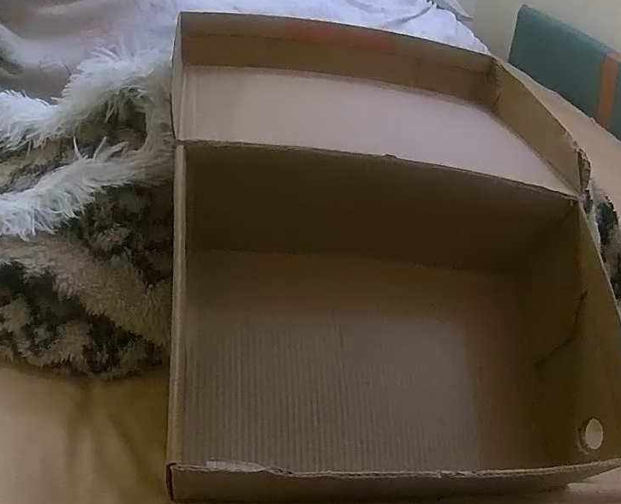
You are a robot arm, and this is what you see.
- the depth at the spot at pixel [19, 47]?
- Depth: 19.9 inches.
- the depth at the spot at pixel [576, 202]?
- Depth: 14.0 inches.
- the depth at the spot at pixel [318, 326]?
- Depth: 14.1 inches.
